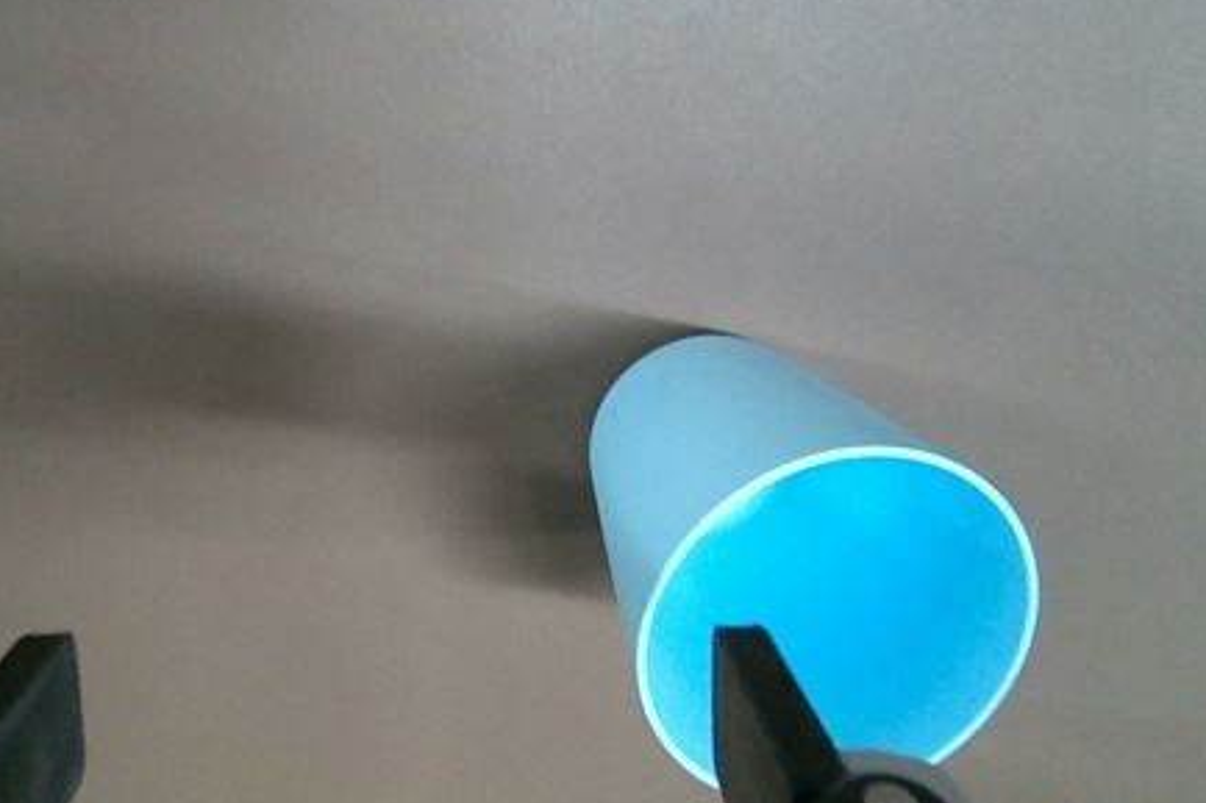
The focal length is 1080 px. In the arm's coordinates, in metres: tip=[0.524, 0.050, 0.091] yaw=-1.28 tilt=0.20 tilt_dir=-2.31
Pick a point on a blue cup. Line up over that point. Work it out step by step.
Blue cup: pixel (857, 587)
Where the gripper would land: (379, 401)
Offset right in the image ≈ 0.100 m
Offset up in the image ≈ -0.032 m
Image right, in the arm's axes = (cos(yaw), sin(yaw)) = (cos(-1.28), sin(-1.28)) = (0.287, -0.958)
Image up, in the arm's axes = (-sin(yaw), cos(yaw)) = (0.958, 0.287)
Move = offset right × image right + offset up × image up = 0.100 × (0.287, -0.958) + (-0.032) × (0.958, 0.287) = (-0.002, -0.105) m
New position = tip + move = (0.524, 0.050) + (-0.002, -0.105) = (0.522, -0.055) m
Length of the move = √((-0.002)² + (-0.105)²) = 0.105 m
Already lined up (within 0.02 m)? 0.105 ≥ 0.02, so no
